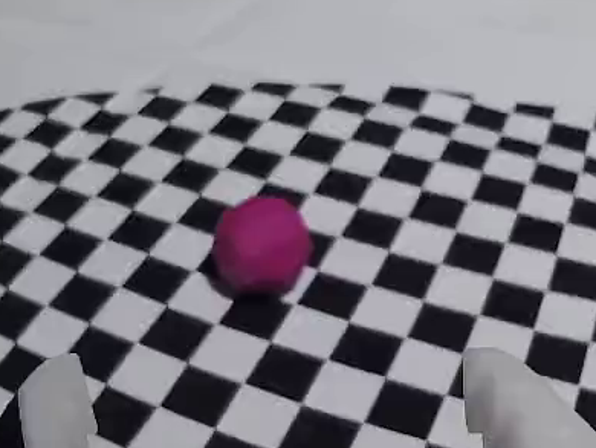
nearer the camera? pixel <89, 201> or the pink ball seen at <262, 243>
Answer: the pink ball seen at <262, 243>
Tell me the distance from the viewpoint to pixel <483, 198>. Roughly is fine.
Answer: 33cm
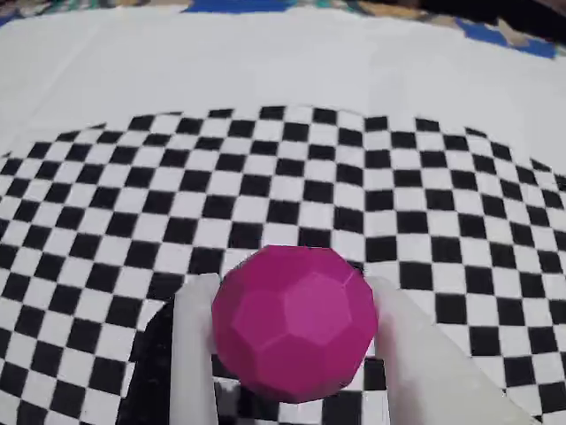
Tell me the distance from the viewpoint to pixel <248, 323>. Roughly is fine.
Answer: 9cm
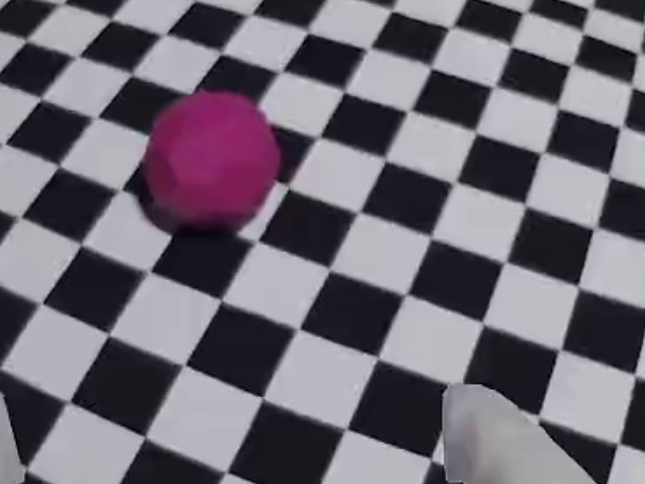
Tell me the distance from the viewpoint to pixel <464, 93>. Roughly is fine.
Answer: 28cm
